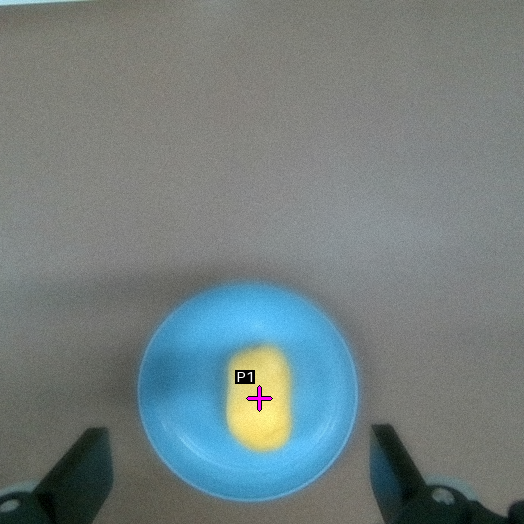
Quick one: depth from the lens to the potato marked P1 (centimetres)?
~36.5 centimetres
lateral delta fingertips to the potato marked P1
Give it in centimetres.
0.4 centimetres right
